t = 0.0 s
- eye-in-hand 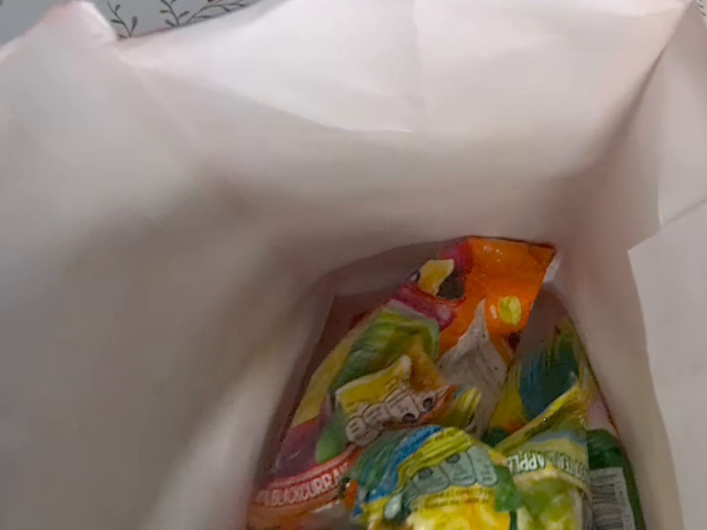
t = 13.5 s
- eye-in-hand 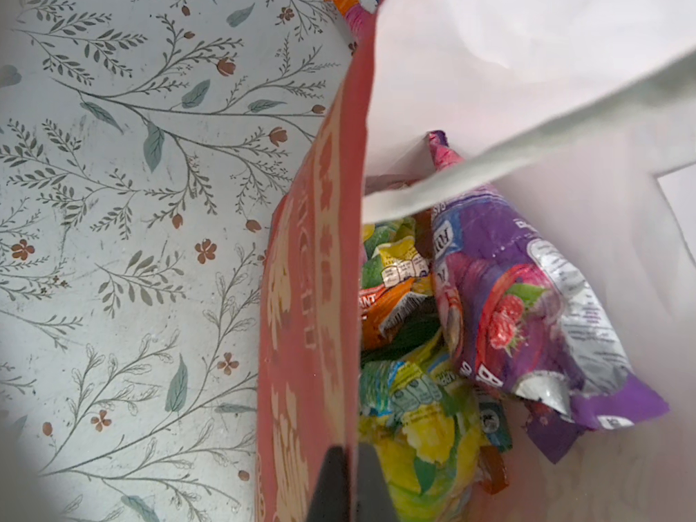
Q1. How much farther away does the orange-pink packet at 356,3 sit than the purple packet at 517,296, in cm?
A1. 19.6 centimeters

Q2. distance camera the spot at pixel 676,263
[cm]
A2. 20.4 centimeters

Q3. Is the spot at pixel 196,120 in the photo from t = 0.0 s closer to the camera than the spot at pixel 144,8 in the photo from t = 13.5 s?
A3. yes

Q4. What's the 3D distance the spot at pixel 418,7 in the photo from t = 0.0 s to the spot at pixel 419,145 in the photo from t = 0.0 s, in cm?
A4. 4.5 centimeters

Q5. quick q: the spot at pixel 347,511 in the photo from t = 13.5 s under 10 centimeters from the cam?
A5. yes

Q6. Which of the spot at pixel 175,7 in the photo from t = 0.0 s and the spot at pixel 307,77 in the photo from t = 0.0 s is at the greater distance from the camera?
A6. the spot at pixel 175,7 in the photo from t = 0.0 s

